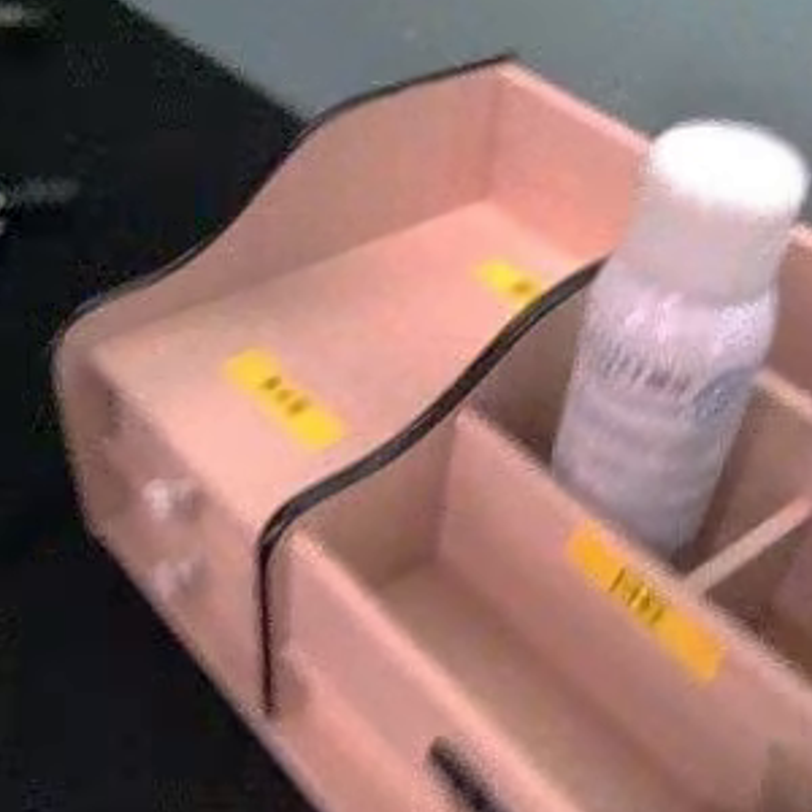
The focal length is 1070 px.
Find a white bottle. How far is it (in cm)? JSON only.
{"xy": [686, 301], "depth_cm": 23.5}
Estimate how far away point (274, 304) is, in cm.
36.2
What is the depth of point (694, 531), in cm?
29.1
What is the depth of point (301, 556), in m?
0.28
